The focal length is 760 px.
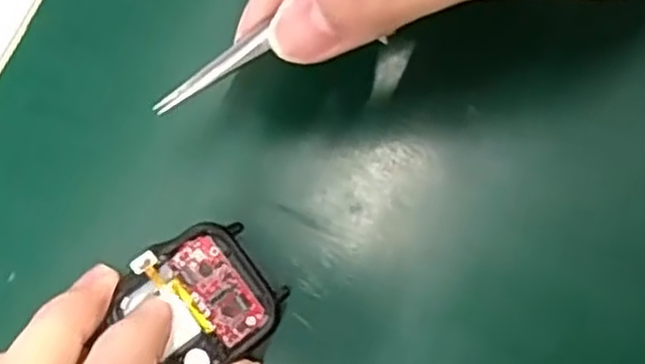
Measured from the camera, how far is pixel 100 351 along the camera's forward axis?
178 millimetres

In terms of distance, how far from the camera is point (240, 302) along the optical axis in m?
0.209

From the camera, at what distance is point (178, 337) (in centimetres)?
21.3

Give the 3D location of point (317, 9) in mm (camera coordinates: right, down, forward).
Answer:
(-1, -42, 187)

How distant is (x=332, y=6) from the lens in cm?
18.4

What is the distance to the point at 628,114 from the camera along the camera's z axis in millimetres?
244

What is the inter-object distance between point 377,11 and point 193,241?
8.2cm

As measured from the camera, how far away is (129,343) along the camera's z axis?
181 millimetres

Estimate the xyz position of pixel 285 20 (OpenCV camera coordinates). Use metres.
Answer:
(-0.009, -0.040, 0.191)

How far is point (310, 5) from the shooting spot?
0.616ft

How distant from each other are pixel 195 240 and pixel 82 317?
0.037 metres

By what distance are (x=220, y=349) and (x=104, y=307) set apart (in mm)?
33

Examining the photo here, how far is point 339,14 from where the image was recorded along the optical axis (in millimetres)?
184

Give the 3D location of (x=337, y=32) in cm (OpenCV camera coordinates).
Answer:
(0.4, -3.7, 18.9)

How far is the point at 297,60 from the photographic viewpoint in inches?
7.69
